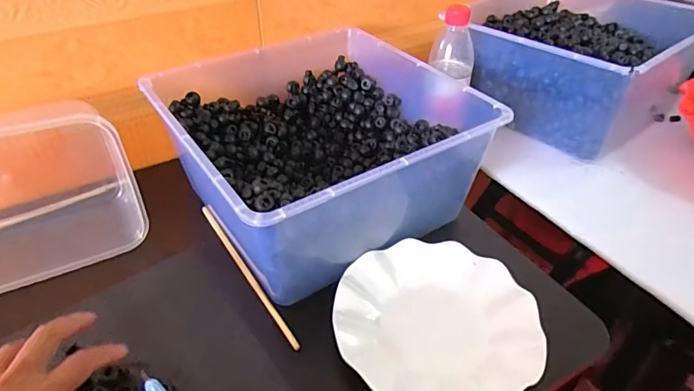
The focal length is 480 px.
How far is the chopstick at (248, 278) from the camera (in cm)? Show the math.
Edges: (202, 207), (299, 351)
Physical size ≈ 18.3 cm
Apparent size = √((299 − 202)² + (351 − 207)²) = 174 px
Distance from the camera = focal length × physical size ÷ apparent size = 480 × 18.3 ÷ 174 = 50.5 cm
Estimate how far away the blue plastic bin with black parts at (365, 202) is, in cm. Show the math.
Edges: (238, 251), (511, 110)
Physical size ≈ 35.7 cm
Apparent size = √((511 − 238)² + (251 − 110)²) = 307 px
Distance from the camera = focal length × physical size ÷ apparent size = 480 × 35.7 ÷ 307 = 55.8 cm
